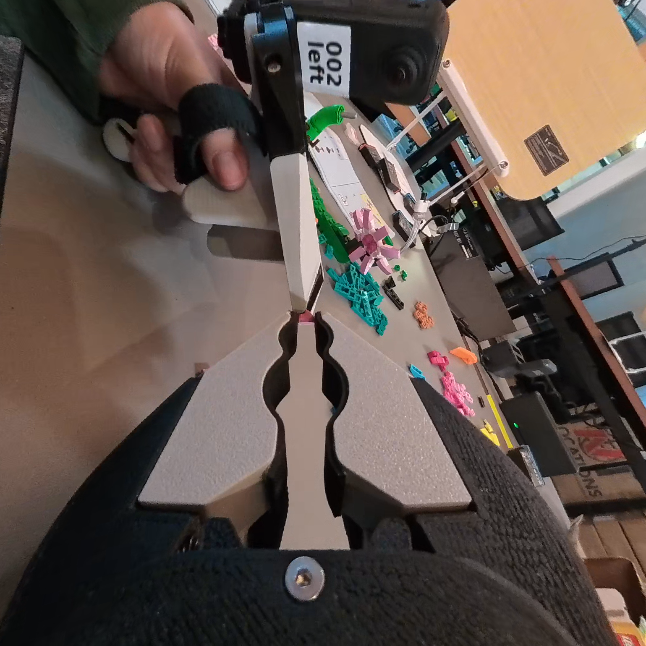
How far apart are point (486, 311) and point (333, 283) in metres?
0.466

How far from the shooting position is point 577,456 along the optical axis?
3238 millimetres

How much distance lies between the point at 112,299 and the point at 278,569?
0.490 feet

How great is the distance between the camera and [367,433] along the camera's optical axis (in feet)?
0.254

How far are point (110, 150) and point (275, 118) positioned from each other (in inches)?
4.19

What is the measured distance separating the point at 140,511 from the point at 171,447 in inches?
0.58

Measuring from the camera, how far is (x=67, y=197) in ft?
0.533

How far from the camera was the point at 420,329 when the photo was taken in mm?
451

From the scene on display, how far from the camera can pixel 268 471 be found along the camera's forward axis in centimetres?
6.8

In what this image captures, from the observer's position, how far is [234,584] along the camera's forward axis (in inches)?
1.83

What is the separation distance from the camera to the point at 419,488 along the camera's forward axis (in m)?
0.066

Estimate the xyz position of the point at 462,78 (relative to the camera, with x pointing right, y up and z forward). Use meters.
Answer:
(0.232, 0.406, 0.610)

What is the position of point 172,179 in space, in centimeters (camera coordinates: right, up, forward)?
(-8.3, 7.7, 18.7)

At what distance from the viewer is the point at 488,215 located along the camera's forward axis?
1.950 m

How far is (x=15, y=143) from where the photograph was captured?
0.155 metres

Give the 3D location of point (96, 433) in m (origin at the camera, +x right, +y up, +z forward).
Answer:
(-0.088, -0.044, 0.125)

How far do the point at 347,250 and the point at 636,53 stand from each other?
0.592 metres

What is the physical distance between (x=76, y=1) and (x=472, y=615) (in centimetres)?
24.5
